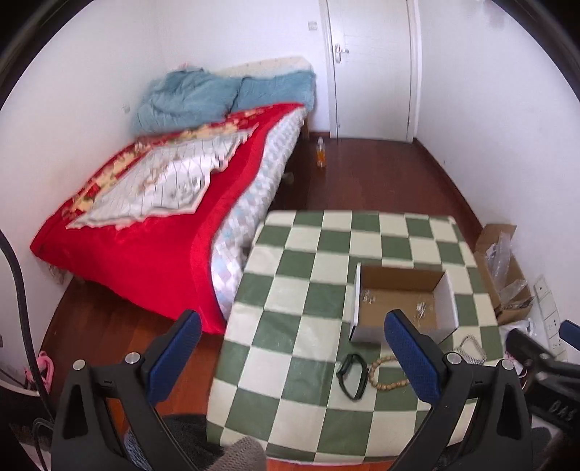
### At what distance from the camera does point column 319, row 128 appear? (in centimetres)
Point column 319, row 128 sits about 214.8 cm away.

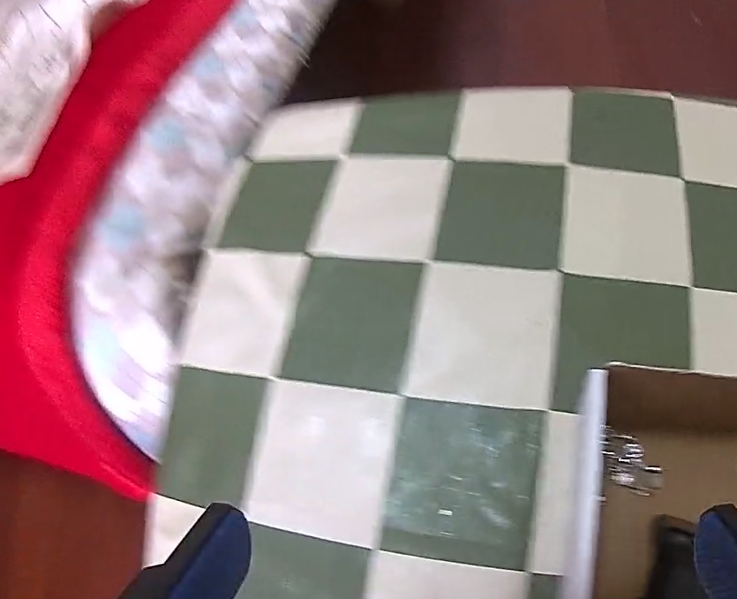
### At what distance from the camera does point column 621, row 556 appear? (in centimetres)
Point column 621, row 556 sits about 21.0 cm away.

